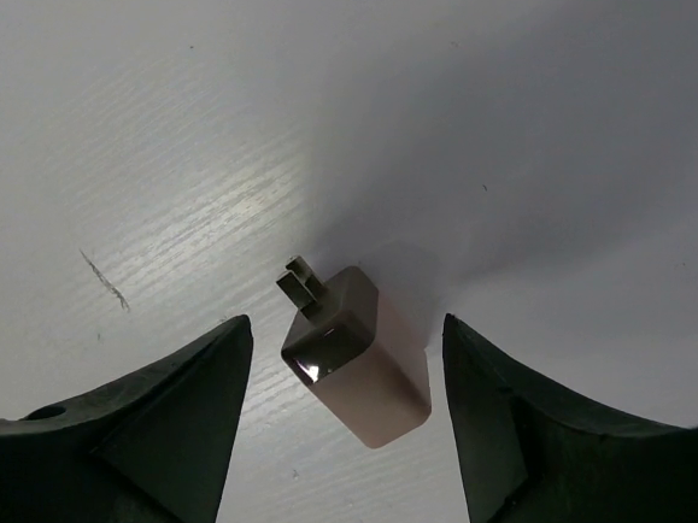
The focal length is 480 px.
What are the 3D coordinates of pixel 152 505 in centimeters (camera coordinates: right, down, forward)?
(-3.4, 4.3, 8.2)

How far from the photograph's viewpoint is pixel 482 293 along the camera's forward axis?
0.539 ft

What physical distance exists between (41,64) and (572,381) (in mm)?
212

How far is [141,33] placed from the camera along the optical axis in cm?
14.7

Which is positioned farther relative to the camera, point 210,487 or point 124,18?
point 124,18

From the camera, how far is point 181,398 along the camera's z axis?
0.095 metres

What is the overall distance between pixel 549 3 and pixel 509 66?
19mm

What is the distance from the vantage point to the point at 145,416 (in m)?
0.080

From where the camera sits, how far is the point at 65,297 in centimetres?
18.3

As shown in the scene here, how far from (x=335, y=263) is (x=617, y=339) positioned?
10.4 cm

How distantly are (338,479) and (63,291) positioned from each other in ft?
0.437

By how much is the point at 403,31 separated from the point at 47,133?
12.2cm

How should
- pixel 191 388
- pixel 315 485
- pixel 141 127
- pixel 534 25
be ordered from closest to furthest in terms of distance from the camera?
pixel 191 388, pixel 534 25, pixel 141 127, pixel 315 485

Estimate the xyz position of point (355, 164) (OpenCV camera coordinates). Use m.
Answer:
(0.002, -0.031, 0.154)

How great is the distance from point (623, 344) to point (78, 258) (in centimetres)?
20.0

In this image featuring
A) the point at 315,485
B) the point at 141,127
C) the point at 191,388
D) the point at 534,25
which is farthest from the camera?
the point at 315,485

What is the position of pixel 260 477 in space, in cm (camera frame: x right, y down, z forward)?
(-3.8, 9.3, 20.3)

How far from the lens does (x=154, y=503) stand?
3.26 inches

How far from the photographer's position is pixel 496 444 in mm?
86

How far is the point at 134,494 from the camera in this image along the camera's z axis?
0.250ft

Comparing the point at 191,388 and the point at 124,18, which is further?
the point at 124,18

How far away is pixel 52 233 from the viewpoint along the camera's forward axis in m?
0.174

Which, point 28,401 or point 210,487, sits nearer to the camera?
point 210,487
